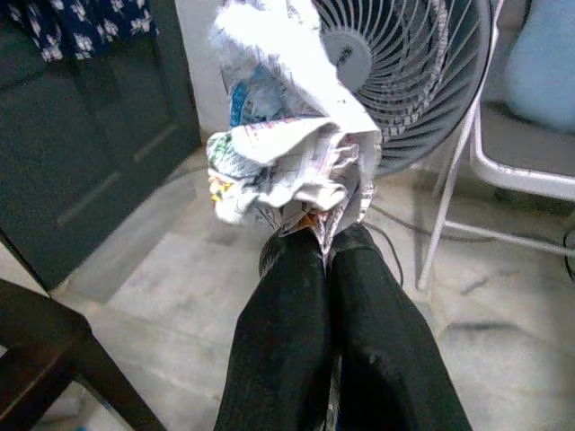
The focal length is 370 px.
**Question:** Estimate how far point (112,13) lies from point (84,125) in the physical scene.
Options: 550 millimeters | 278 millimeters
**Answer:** 278 millimeters

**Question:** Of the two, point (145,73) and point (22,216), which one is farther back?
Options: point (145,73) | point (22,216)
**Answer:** point (145,73)

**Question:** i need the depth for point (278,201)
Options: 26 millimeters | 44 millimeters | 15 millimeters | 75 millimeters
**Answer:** 75 millimeters

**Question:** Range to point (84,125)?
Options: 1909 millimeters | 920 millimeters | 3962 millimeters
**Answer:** 920 millimeters

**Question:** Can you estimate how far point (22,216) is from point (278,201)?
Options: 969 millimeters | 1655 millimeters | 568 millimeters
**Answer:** 969 millimeters

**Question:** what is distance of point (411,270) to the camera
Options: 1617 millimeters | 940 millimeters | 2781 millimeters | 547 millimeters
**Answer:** 940 millimeters

